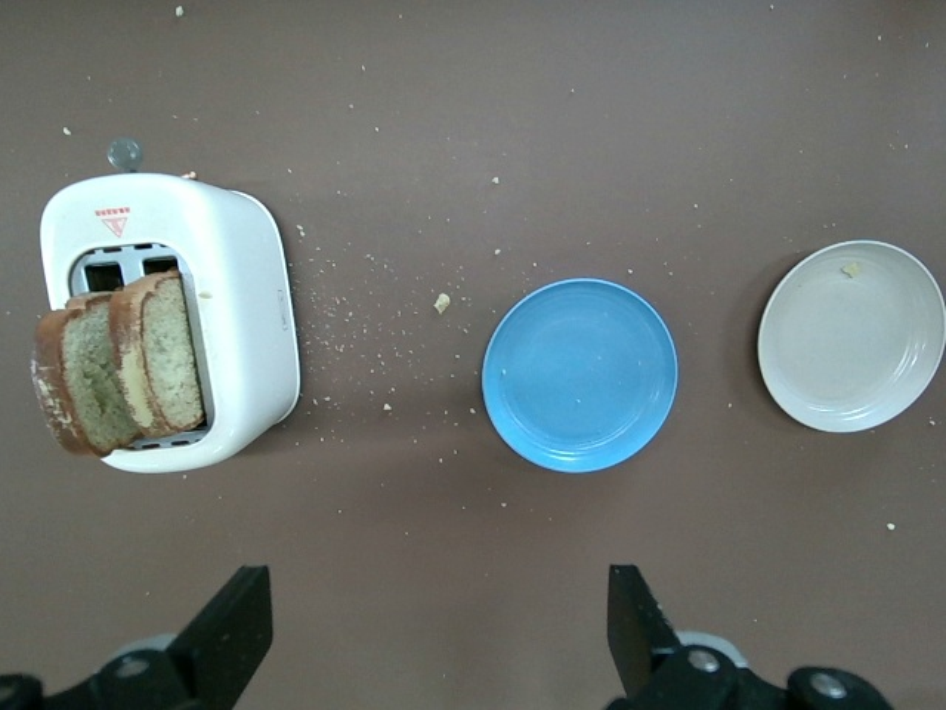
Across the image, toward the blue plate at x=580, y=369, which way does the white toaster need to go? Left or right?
right
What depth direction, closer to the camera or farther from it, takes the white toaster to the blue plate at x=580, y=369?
farther
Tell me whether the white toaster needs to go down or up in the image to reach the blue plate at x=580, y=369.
down
